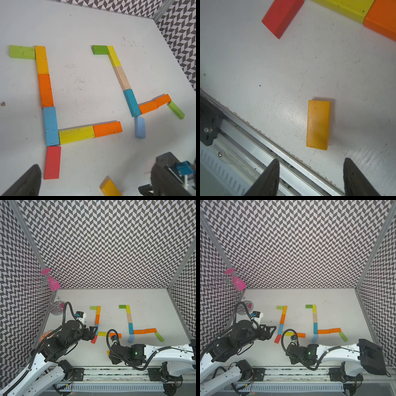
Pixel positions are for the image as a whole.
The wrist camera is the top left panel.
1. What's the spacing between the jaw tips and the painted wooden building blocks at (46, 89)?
about 0.276 m
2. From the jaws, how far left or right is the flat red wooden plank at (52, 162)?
0.080 m to the left
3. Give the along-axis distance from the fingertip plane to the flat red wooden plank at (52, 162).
about 0.127 m
